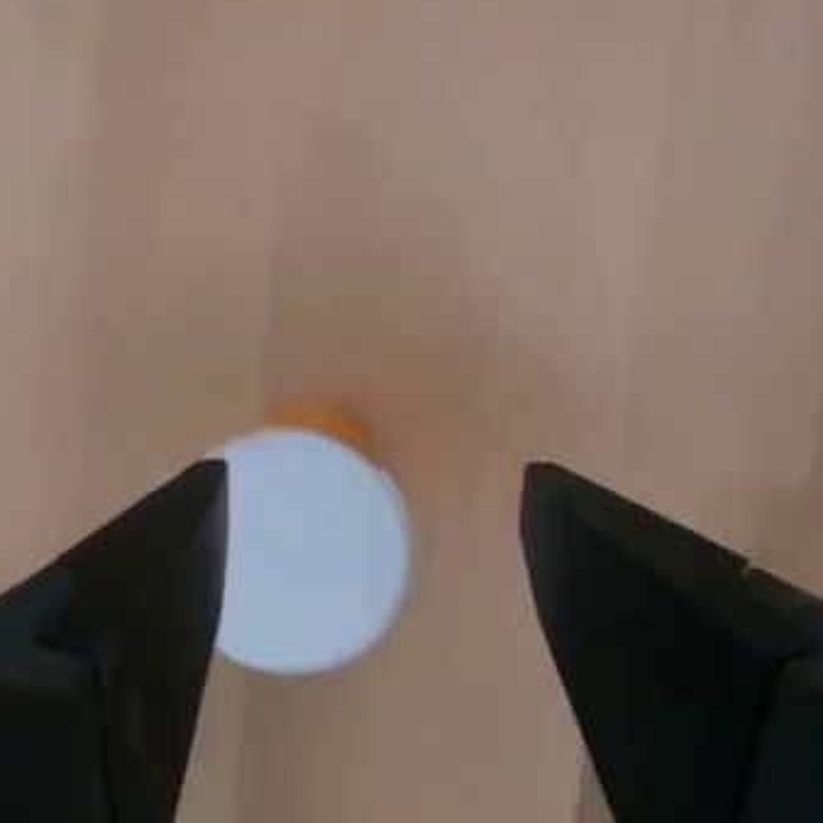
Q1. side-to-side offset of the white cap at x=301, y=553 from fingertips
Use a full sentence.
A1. The off-center distance of the white cap at x=301, y=553 from the gripper centerline is 1.2 centimeters left.

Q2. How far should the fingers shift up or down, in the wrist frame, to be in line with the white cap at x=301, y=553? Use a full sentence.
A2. In the gripper's own frame, the white cap at x=301, y=553's up/down displacement from the approach line is 2.6 centimeters down.

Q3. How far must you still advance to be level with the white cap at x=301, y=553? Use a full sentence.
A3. The remaining forward travel before the fingers are even with the white cap at x=301, y=553 is 3.2 centimeters.

